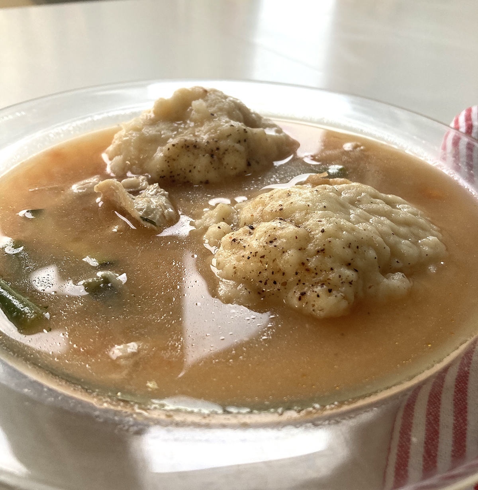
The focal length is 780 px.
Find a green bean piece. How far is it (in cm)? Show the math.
Pixel: (333, 171)
Edge pixels: (315, 168), (347, 173)
Apparent size = √((347 - 315)² + (173 - 168)²) = 32 px
Real size ≈ 1.1 cm
Depth = focal length · real size / apparent size = 780 · 1.1 / 32 = 26.8 cm
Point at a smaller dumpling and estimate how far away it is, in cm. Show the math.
Pixel: (197, 139)
Edge pixels: (106, 150), (294, 139)
Apparent size = √((294 - 106)² + (150 - 139)²) = 188 px
Real size ≈ 6.5 cm
Depth = focal length · real size / apparent size = 780 · 6.5 / 188 = 27.0 cm
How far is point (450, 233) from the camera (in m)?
0.24
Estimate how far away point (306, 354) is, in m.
0.20
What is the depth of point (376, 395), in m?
0.19
